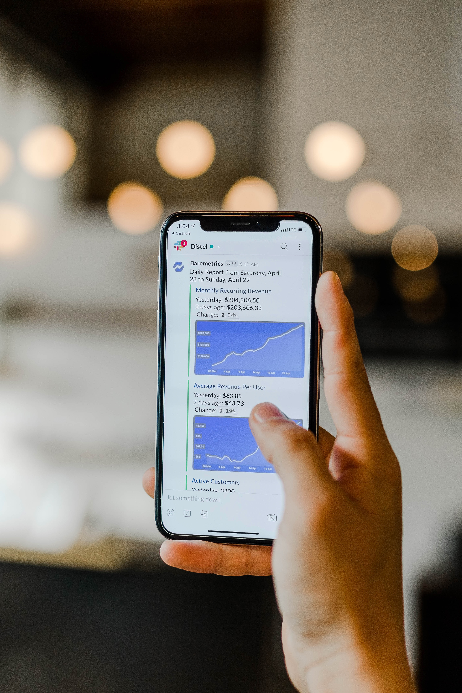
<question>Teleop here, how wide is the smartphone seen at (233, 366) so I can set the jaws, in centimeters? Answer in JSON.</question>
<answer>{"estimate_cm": 7.0}</answer>
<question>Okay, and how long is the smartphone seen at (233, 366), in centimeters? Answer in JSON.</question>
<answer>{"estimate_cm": 14.3}</answer>
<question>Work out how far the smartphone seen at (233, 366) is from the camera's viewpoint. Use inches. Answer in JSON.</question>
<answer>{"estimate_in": 10.8}</answer>
